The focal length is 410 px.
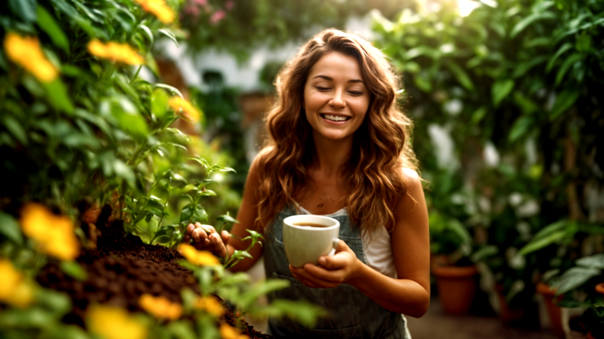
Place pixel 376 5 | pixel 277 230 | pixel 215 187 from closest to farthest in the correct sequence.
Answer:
pixel 277 230 < pixel 215 187 < pixel 376 5

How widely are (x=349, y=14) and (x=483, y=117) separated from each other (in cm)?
211

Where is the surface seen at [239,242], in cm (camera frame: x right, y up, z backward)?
(-20, -24, -133)

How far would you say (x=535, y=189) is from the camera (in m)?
2.53

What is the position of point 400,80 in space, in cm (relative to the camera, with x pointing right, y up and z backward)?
(39, 35, -160)

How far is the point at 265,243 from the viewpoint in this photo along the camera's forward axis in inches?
52.8

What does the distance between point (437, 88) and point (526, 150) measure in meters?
1.07

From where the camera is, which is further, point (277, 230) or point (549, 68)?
point (549, 68)

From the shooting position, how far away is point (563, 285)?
1.41 metres

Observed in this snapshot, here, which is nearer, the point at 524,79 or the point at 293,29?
the point at 524,79

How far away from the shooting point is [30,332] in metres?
0.44

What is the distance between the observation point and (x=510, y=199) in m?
3.25

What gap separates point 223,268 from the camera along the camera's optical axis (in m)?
0.75

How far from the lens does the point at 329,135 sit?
1214 millimetres

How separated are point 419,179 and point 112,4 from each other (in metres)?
0.94

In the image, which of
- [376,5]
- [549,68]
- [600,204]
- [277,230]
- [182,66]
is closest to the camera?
[277,230]

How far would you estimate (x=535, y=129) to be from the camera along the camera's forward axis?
2203 millimetres

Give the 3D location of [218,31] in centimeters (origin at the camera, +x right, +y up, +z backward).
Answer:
(-83, 136, -400)

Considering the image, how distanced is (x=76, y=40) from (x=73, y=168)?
0.23m

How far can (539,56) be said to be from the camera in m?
1.96

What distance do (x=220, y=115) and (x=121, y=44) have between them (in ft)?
13.2

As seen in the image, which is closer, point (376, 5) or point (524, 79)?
point (524, 79)

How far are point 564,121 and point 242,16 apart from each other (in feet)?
10.2
